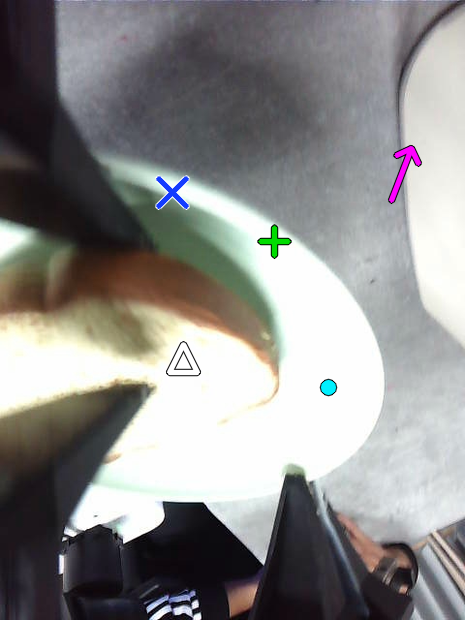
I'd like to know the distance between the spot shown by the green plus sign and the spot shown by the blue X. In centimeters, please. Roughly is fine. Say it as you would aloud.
Three centimetres.
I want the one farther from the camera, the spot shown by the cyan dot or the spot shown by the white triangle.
The spot shown by the cyan dot.
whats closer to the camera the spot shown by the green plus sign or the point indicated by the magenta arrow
The spot shown by the green plus sign.
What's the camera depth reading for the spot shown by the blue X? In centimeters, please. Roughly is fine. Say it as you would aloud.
Eleven centimetres.
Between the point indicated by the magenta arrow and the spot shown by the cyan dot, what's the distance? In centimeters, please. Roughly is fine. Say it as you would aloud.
Nineteen centimetres.
